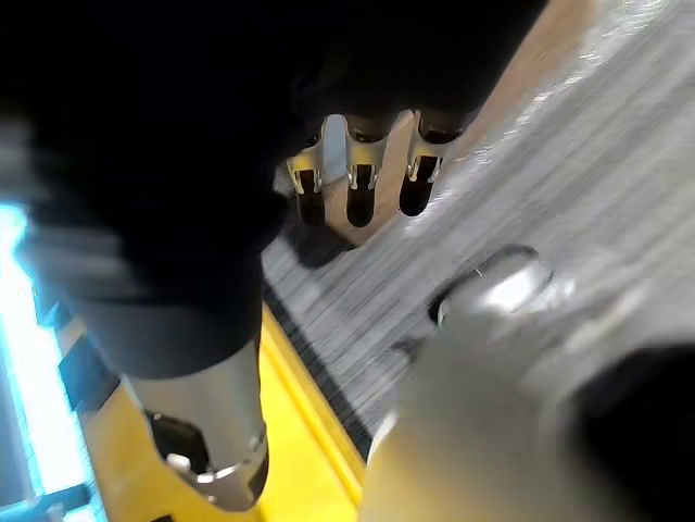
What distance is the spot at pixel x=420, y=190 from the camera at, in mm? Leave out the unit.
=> 149
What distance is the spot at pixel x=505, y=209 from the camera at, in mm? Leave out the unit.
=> 526
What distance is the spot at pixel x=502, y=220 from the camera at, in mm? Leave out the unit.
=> 525
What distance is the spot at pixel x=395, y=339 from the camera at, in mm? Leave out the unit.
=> 565
